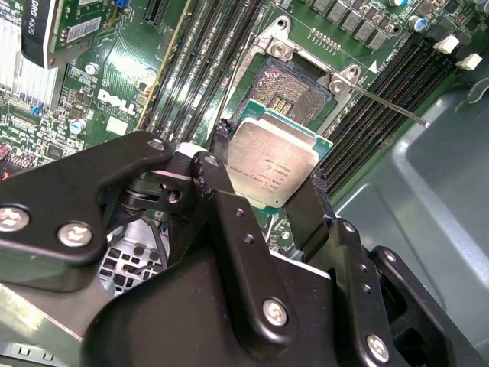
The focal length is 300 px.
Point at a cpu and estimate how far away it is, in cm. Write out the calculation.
Pixel: (271, 162)
Edges: (229, 138), (305, 180)
Size in pixels = sqrt((305 - 229)**2 + (180 - 138)**2) = 87 px
Physical size ~ 4.3 cm
Depth = focal length * physical size / size in pixels = 300 * 4.3 / 87 = 14.8 cm
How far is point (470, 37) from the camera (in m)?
0.181
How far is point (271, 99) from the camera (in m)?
0.204
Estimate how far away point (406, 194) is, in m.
0.200
